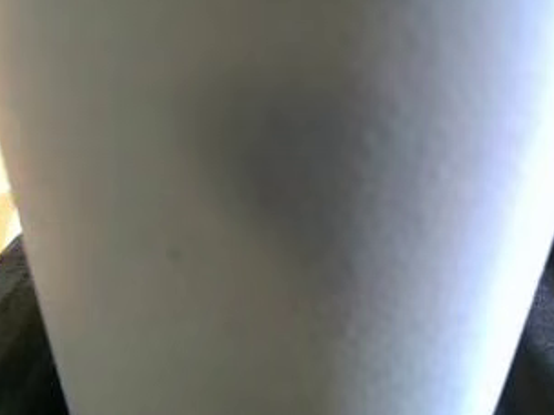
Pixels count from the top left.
(1) Measure how far point x=26, y=348 and point x=57, y=388 are from each other. I need it in cm.
Solution: about 0.4 cm
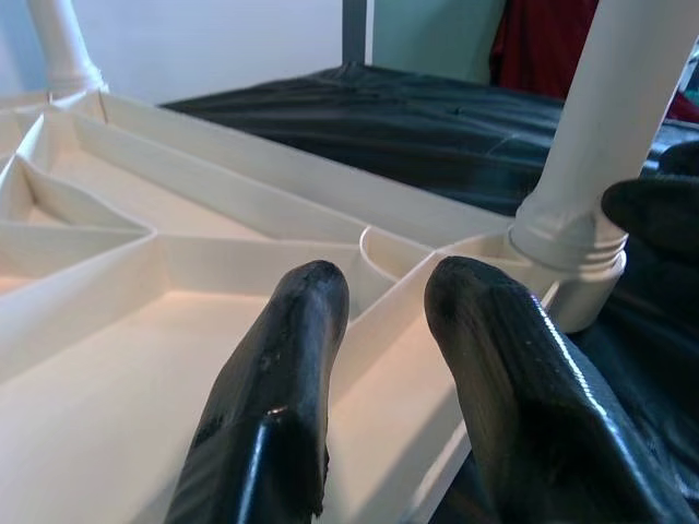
(2) Measure how far point x=91, y=83 and point x=569, y=219 are from each other. I need it in cm.
Solution: about 41.5 cm
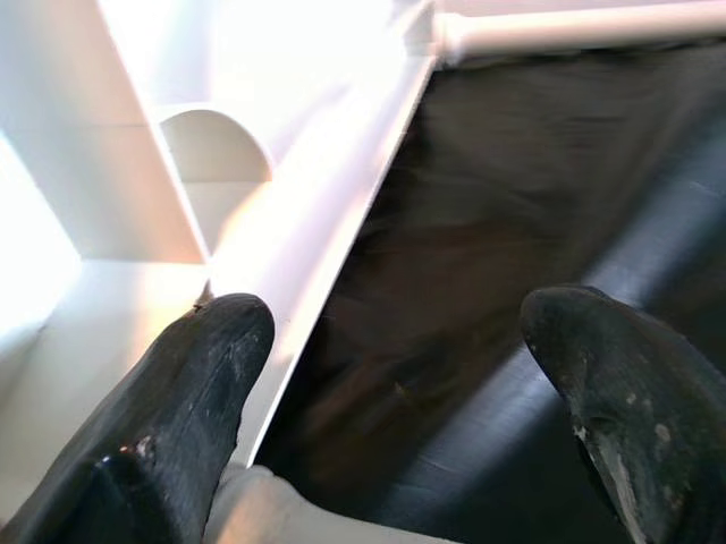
(3) Measure how far point x=271, y=340 and point x=539, y=357 are from each other. I need it in cm.
Solution: about 5.7 cm
